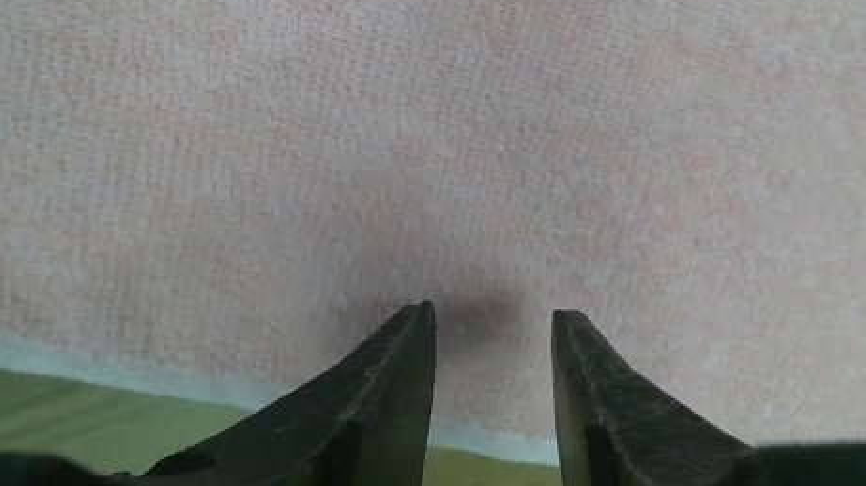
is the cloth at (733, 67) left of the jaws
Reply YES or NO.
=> NO
